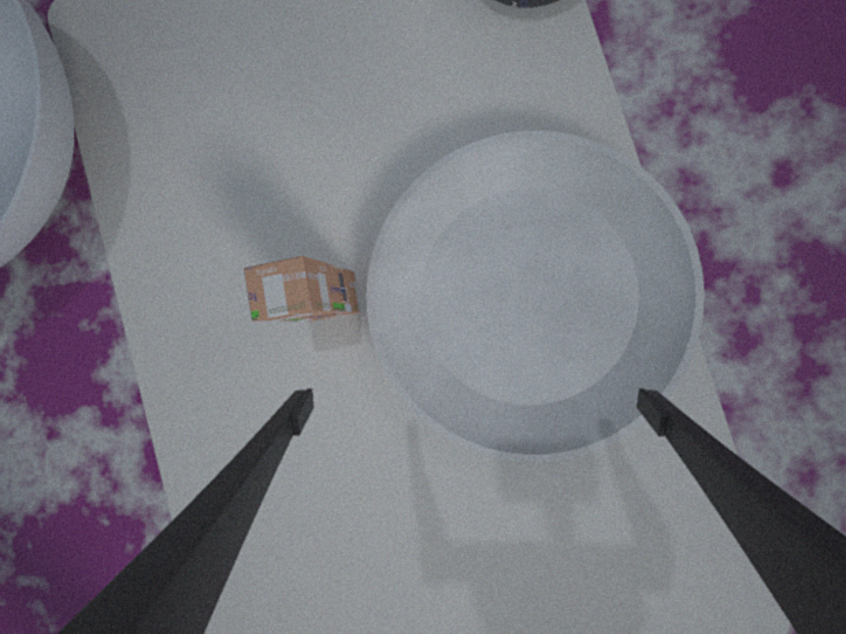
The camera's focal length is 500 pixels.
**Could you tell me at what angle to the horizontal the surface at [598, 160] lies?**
45 degrees

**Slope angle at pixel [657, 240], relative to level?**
38 degrees

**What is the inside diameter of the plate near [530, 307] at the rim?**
17 centimetres

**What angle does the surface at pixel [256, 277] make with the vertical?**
90 degrees

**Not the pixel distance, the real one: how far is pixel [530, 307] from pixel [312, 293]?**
13 centimetres

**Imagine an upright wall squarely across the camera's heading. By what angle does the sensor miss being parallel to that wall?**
80 degrees

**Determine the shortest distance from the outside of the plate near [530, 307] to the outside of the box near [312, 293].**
1 centimetre

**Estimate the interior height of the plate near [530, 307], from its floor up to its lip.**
2 centimetres

